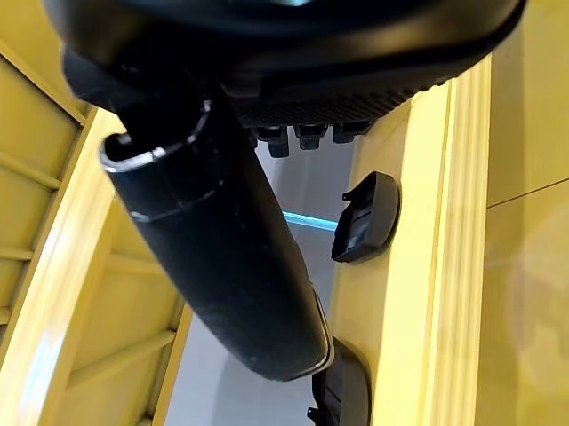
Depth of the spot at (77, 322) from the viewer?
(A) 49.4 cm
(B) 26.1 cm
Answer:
B
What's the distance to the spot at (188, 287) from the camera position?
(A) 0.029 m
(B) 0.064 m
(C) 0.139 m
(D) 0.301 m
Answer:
B
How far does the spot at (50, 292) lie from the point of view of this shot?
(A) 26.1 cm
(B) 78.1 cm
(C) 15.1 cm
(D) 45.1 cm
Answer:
A
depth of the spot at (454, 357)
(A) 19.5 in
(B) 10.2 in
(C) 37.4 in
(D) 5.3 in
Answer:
B
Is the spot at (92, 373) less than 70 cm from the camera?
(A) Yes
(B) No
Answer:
A
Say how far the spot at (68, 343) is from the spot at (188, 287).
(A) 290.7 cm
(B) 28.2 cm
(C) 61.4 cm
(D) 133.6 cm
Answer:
B
